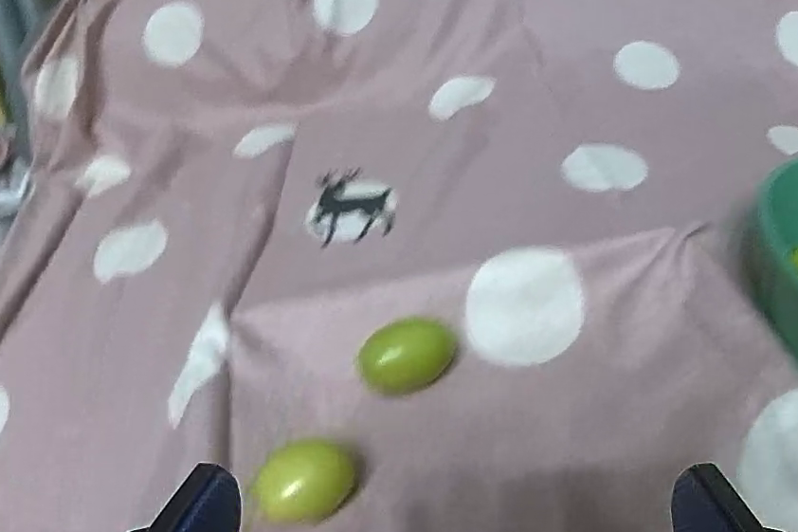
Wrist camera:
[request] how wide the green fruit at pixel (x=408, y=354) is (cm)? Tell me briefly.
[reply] Edge to edge, the green fruit at pixel (x=408, y=354) spans 3.5 cm.
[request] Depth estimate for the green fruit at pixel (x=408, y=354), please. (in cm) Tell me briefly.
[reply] Along the camera's viewing axis, the green fruit at pixel (x=408, y=354) is 28.3 cm out.
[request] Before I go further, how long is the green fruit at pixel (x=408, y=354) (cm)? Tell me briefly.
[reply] The physical length of the green fruit at pixel (x=408, y=354) comes to roughly 5.1 cm.
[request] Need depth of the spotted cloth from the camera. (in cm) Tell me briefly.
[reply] The spotted cloth sits 50.1 cm from the camera.
